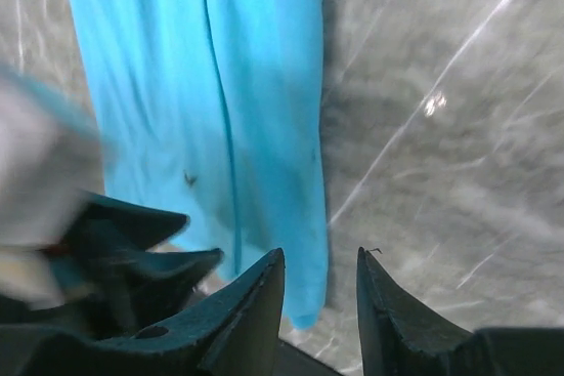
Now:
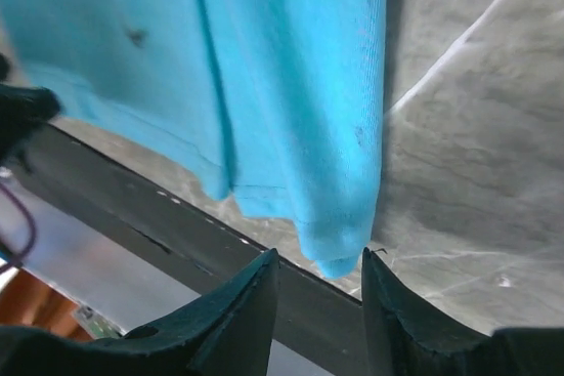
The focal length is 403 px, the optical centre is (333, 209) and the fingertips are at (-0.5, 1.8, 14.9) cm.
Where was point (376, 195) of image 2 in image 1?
[325, 271]
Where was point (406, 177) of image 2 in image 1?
[343, 260]
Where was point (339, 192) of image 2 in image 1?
[304, 268]
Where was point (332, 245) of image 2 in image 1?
[300, 304]
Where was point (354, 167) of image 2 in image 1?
[313, 253]
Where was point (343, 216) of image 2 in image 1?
[307, 283]
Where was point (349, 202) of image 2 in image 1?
[310, 274]
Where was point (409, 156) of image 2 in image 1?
[343, 247]
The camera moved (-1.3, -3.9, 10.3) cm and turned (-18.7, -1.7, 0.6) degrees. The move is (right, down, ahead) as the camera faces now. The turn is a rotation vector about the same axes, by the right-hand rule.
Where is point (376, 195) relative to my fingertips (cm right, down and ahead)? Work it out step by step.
Same point in image 1: (325, 271)
Lens distortion: small
With the camera's turn undone = (325, 271) rotated by (18.7, 1.7, -0.6) degrees = (337, 138)
Disparity in y = 138 - 195 = -57 px
Pixels from centre = 138 - 209 = -71 px
Depth = (focal length * move down - pixels from centre * move ahead) / disparity = (403 * (-3.9) - (-71) * 10.3) / (-57) = (-1571.7 - (-731.3)) / (-57) = -840.4 / (-57) = 14.7 cm
Right of the camera = (x - centre x) * depth / focal length = (376 - 333) * 14.7 / 403 = 1.6 cm
Down from the camera = (y - centre y) * depth / focal length = (195 - 209) * 14.7 / 403 = -0.5 cm
Offset = (right, down, depth) - fingertips = (1.6, -0.5, 14.7) - (-0.5, 1.8, 14.9) = (2.1, -2.3, -0.2) cm
If I closed now, would that point be between the fingertips? no
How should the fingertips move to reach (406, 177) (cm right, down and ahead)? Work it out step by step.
Same point in image 1: (343, 260)
Lens distortion: small
With the camera's turn undone = (343, 260) rotated by (18.7, 1.7, -0.6) degrees = (355, 127)
Disparity in x = 355 - 406 = -51 px
Pixels from centre = 355 - 333 = 22 px
Depth = (focal length * move right - pixels from centre * move ahead) / disparity = (403 * (-1.3) - 22 * 10.3) / (-51) = (-523.9 - 226.6) / (-51) = -750.5 / (-51) = 14.7 cm
Right of the camera = (x - centre x) * depth / focal length = (406 - 333) * 14.7 / 403 = 2.7 cm
Down from the camera = (y - centre y) * depth / focal length = (177 - 209) * 14.7 / 403 = -1.2 cm
Offset = (right, down, depth) - fingertips = (2.7, -1.2, 14.7) - (-0.5, 1.8, 14.9) = (3.2, -3.0, -0.2) cm
If I closed now, would that point be between the fingertips? no
